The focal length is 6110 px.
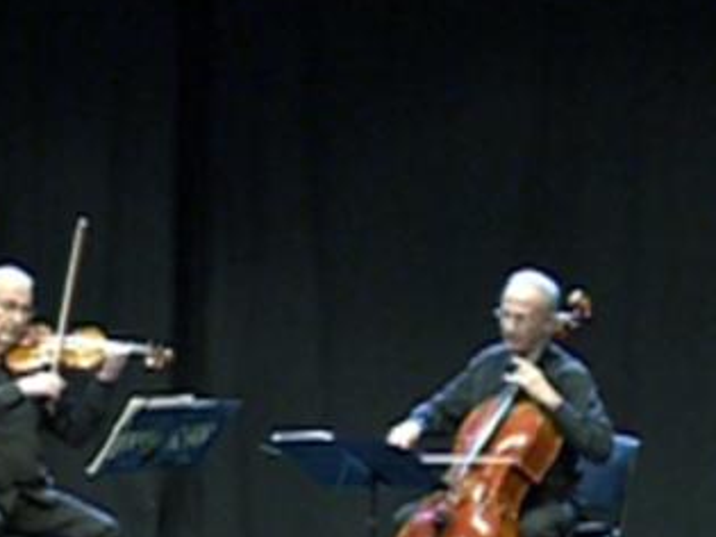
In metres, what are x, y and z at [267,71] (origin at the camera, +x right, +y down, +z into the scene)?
(-0.34, -0.73, 22.60)

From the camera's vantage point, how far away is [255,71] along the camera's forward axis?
74.1 feet

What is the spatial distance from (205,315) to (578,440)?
5.39 m

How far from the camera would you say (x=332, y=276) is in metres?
22.8

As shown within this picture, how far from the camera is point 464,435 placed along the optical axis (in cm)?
1765

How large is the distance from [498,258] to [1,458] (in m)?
5.00

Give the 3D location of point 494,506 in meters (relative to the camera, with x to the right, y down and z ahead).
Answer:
(0.39, 0.67, 17.35)

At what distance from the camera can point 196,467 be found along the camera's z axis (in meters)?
22.7

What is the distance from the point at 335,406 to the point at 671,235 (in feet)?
4.61

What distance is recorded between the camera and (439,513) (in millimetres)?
17362

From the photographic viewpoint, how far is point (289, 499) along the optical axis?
22.8 metres

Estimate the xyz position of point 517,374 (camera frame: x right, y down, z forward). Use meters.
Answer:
(0.45, 0.30, 17.50)

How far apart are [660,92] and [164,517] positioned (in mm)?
2423

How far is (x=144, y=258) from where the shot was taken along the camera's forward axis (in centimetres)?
2262

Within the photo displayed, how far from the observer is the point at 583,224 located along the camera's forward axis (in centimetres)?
2281

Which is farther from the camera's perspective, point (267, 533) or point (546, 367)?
point (267, 533)

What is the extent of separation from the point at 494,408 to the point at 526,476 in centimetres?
27

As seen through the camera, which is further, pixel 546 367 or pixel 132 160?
pixel 132 160

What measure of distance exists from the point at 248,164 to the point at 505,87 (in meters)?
0.99

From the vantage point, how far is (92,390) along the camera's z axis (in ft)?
60.5
